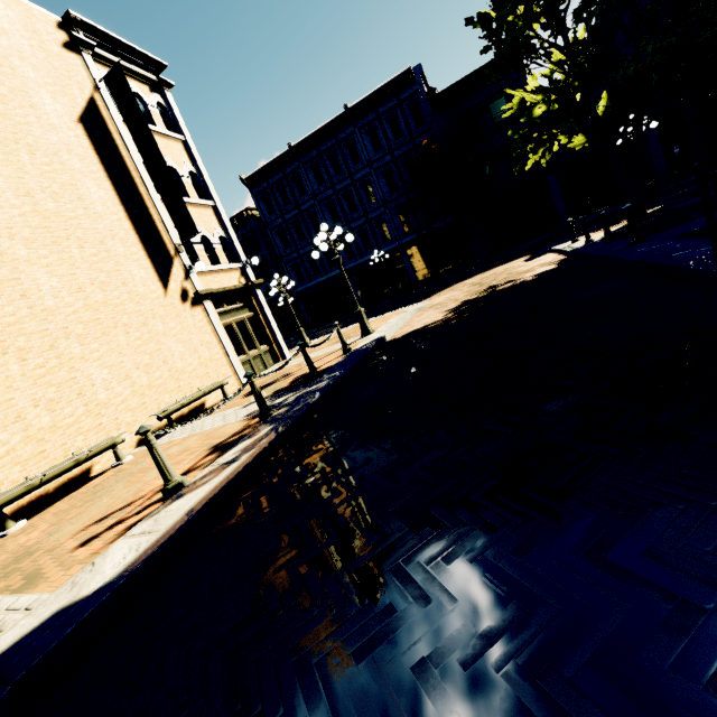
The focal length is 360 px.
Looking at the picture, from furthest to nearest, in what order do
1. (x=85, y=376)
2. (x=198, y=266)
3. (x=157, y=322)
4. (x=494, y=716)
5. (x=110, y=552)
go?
1. (x=198, y=266)
2. (x=157, y=322)
3. (x=85, y=376)
4. (x=110, y=552)
5. (x=494, y=716)

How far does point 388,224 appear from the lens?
2728 cm

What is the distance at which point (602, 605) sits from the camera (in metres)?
1.39

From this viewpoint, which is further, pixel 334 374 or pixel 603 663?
pixel 334 374

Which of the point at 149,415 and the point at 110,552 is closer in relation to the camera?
the point at 110,552

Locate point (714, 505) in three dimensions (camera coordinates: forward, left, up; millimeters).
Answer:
(1597, -1584, -656)

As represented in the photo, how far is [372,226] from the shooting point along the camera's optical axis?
27.5m

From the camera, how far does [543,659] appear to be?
130cm

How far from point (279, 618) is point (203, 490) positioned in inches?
93.7

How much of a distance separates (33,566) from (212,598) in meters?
3.13

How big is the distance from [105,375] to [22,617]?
675 cm

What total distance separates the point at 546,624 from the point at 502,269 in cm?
1632

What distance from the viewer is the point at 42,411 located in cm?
721

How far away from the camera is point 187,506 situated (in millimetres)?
3691

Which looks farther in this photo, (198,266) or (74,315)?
(198,266)

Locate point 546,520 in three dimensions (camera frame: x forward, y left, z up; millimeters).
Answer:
(1886, -987, -852)

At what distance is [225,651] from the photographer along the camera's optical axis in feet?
6.27

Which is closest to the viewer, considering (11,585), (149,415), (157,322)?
(11,585)

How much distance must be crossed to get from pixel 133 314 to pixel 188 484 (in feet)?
23.2

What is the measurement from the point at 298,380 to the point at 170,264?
6.11 m

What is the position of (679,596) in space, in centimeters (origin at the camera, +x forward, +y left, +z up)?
(132, -118, -87)

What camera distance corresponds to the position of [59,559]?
381 centimetres

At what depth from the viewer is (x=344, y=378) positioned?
6.96 meters
